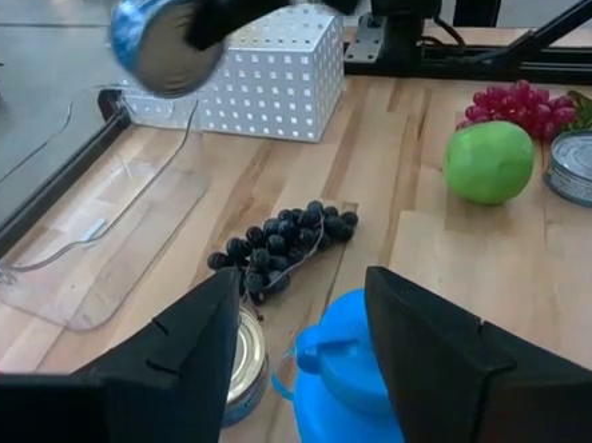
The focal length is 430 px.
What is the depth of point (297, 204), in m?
0.476
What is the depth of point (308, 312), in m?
0.375
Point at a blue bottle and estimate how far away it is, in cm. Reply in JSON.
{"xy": [338, 395], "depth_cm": 17.7}
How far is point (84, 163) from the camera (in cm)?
57.5
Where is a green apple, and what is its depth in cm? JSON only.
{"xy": [491, 148], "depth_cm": 39.4}
